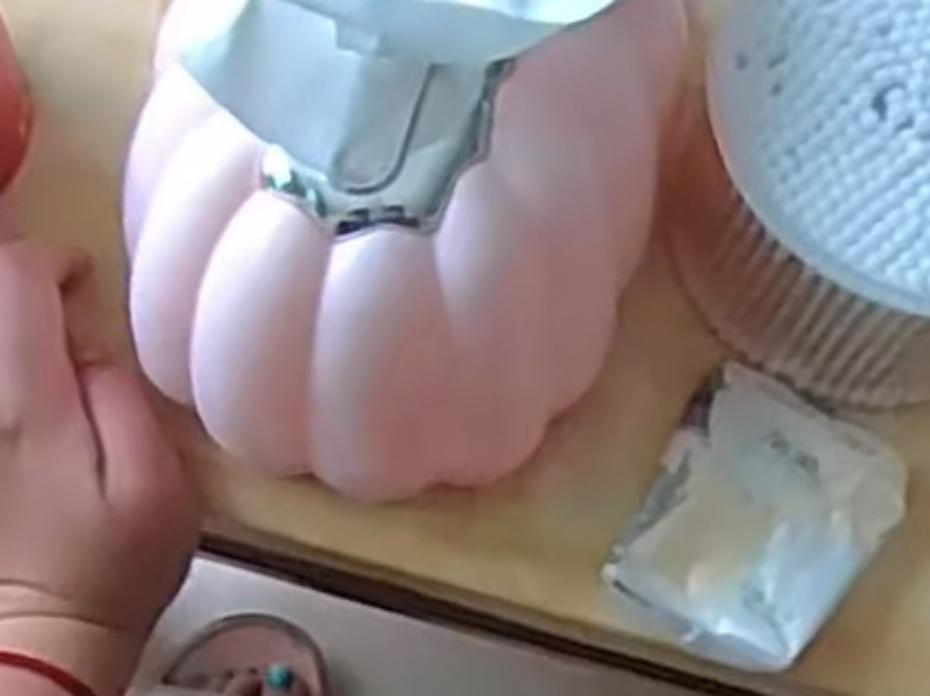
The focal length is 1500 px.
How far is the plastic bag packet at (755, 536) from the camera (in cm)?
40.8
